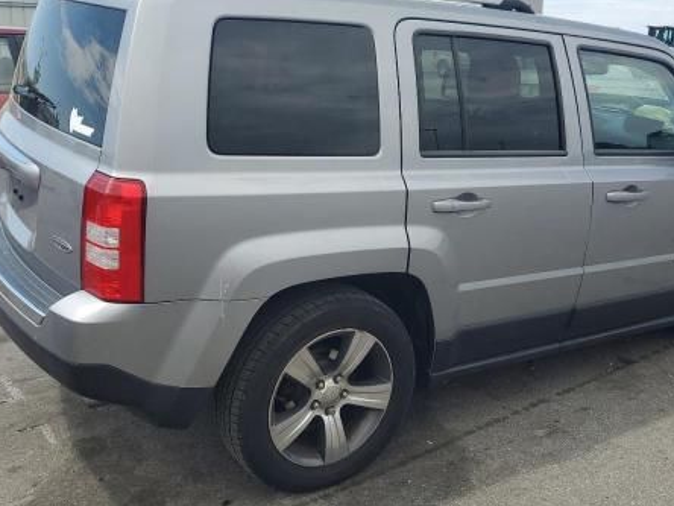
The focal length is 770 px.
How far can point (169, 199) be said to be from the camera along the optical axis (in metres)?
2.41

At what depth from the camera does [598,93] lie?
11.3 ft

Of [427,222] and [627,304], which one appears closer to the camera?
[427,222]

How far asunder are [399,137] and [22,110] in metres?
1.57

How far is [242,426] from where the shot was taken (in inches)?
106

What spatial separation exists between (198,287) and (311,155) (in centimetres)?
61

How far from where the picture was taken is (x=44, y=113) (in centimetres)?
296

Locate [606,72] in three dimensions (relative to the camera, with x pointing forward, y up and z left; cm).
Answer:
(351, 85, -126)

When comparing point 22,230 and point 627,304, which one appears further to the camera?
point 627,304

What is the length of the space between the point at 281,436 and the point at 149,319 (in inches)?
27.3

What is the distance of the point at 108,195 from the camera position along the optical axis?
2386mm

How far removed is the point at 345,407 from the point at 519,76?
156 centimetres

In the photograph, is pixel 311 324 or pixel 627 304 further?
pixel 627 304

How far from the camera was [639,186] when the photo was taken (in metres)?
3.53

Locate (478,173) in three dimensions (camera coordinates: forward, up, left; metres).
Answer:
(3.05, 0.32, -0.57)

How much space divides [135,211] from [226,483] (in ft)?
3.91

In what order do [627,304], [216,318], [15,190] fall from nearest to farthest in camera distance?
[216,318], [15,190], [627,304]

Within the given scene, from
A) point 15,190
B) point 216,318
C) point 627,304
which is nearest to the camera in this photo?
point 216,318

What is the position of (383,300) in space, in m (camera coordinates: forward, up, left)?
(3.10, -0.19, -0.19)

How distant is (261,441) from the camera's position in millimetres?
2747

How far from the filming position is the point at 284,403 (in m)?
2.89

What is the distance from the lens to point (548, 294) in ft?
11.1

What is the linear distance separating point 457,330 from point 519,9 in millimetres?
1472
